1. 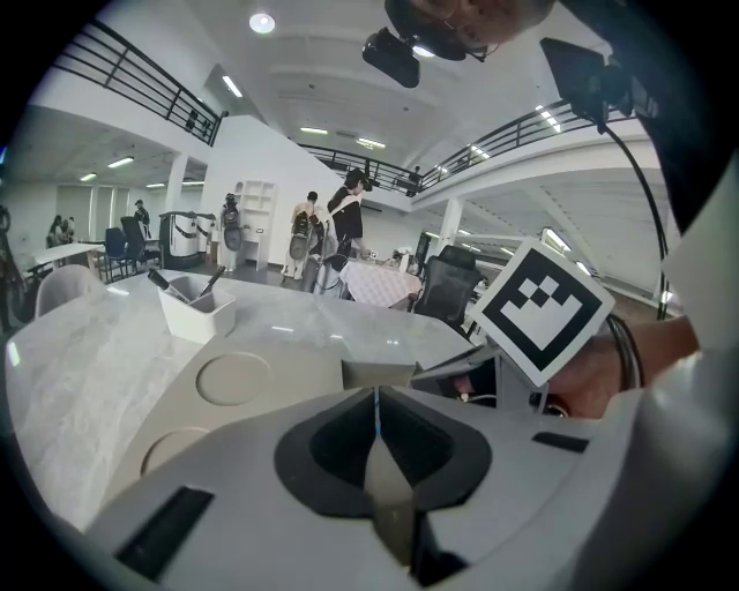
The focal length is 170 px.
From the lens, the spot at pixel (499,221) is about 3.55 m away.
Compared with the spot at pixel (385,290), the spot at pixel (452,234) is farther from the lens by 1.47 m.
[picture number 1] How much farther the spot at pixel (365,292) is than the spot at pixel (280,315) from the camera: 1.20 m.
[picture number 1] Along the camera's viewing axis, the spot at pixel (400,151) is 5.93 m out.
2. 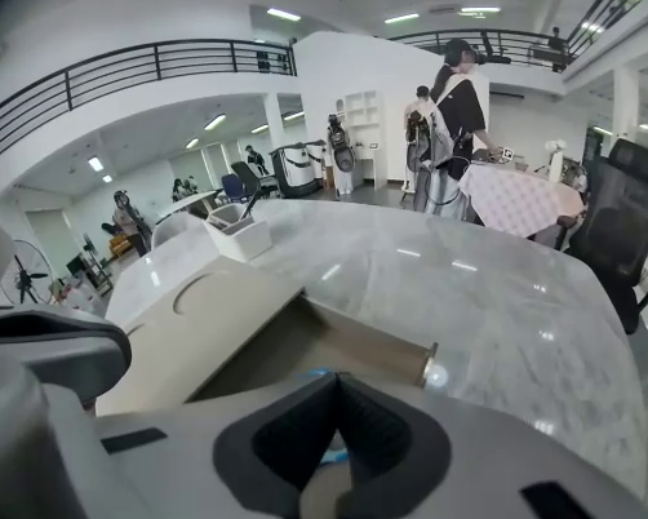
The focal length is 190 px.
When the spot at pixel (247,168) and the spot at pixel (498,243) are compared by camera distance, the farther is the spot at pixel (247,168).
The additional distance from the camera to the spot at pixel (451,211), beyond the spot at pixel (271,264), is 0.88 m.
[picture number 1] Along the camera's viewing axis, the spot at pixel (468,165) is 2.87 m out.
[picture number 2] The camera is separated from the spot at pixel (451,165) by 1.06 m.
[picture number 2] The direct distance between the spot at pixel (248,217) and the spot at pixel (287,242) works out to 0.10 m.
